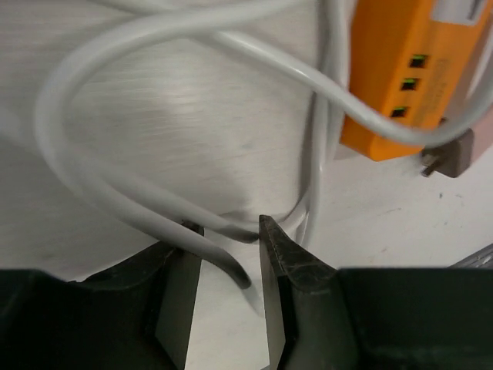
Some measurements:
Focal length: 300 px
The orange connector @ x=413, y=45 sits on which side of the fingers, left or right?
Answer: Right.
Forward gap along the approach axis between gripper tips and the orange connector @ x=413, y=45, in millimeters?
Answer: 36mm.
